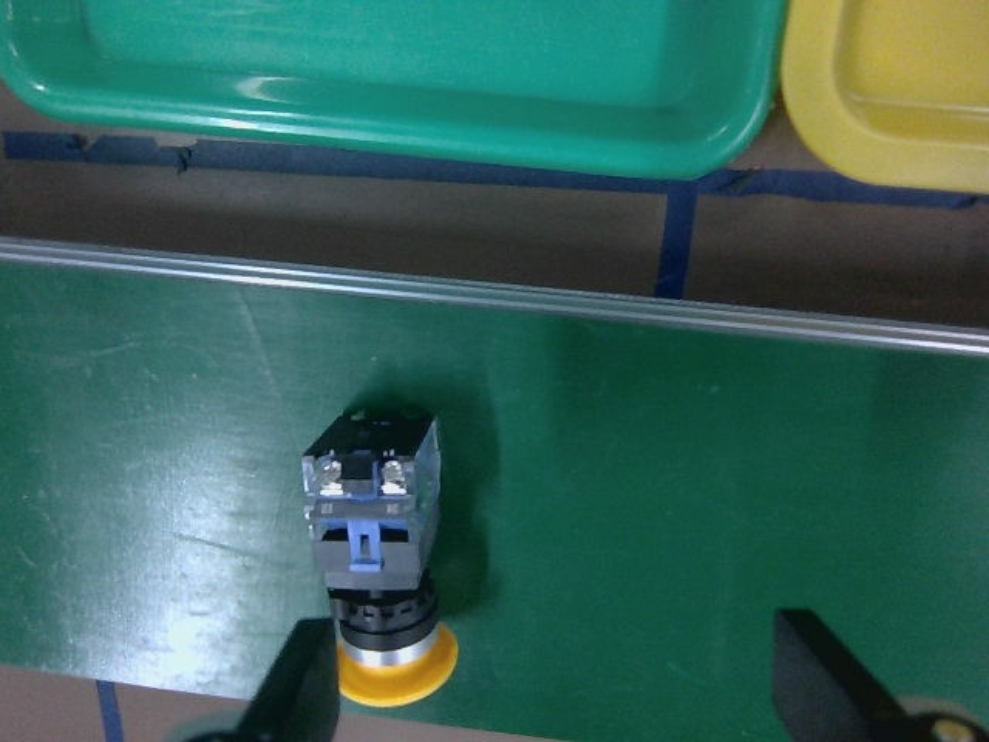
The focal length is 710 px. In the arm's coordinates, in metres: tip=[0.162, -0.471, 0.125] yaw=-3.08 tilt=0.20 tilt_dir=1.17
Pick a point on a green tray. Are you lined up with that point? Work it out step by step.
Green tray: at (646, 88)
Where the gripper would land: (556, 512)
Gap right in the image ≈ 0.028 m
Gap up in the image ≈ 0.126 m
Image right, in the arm's axes = (cos(yaw), sin(yaw)) = (cos(-3.08), sin(-3.08)) = (-0.998, -0.062)
Image up, in the arm's axes = (-sin(yaw), cos(yaw)) = (0.062, -0.998)
Move = gap right * image right + gap up * image up = 0.028 * (-0.998, -0.062) + 0.126 * (0.062, -0.998) = (-0.020, -0.127) m
Goal = tip + move = (0.162, -0.471) + (-0.020, -0.127) = (0.142, -0.598) m
Length of the move = sqrt((-0.020)^2 + (-0.127)^2) = 0.129 m
Lined up (within 0.02 m)? 0.129 >= 0.02, so no
